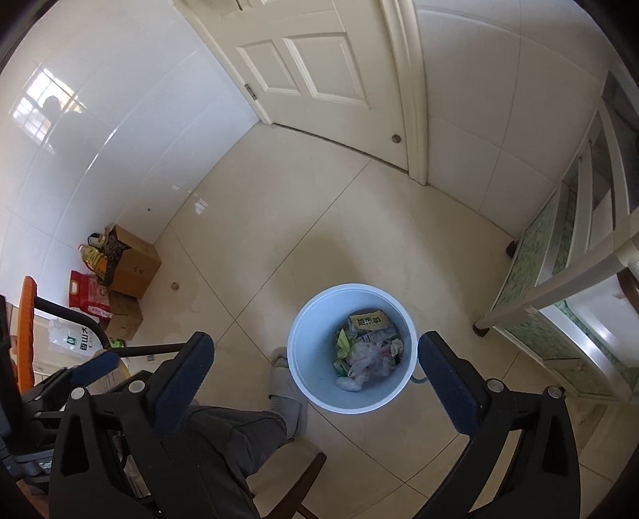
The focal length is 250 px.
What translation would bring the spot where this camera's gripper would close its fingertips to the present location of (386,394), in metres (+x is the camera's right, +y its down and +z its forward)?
(0.136, 0.208, 0.270)

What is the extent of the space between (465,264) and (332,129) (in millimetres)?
740

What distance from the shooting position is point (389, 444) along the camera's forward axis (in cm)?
55.0

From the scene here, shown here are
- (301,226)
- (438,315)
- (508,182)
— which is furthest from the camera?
(301,226)

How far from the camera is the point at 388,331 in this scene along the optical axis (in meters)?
0.615

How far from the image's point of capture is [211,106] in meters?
1.023

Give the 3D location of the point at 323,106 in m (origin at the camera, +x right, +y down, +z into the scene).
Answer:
(0.038, -0.605, 0.809)

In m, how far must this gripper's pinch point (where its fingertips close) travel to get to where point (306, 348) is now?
0.433

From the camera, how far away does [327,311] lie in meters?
0.556

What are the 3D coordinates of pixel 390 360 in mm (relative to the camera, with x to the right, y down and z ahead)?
(195, 246, 568)

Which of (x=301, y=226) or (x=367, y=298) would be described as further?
(x=301, y=226)

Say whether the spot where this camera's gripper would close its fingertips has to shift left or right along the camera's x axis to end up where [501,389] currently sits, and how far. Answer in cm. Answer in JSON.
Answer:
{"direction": "right", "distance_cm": 6.5}

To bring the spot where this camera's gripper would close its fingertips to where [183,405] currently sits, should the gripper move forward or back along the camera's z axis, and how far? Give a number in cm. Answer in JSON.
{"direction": "back", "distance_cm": 5.6}

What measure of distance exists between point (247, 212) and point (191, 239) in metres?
0.341

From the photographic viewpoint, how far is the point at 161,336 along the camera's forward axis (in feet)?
3.172

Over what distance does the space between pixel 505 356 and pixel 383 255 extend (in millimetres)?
518

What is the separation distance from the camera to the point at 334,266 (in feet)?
2.647

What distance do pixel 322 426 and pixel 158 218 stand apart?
129.2cm

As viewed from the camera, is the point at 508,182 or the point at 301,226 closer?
the point at 508,182

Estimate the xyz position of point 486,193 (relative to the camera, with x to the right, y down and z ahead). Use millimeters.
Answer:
(517, -211, 581)

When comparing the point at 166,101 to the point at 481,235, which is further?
the point at 166,101

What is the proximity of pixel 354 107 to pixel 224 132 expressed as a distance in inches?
32.11

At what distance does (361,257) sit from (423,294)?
0.231 metres

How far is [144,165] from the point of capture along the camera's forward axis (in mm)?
947

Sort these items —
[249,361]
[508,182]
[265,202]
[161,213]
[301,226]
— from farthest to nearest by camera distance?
[161,213], [265,202], [301,226], [249,361], [508,182]

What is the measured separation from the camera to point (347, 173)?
36.24 inches

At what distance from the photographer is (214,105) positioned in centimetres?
103.0
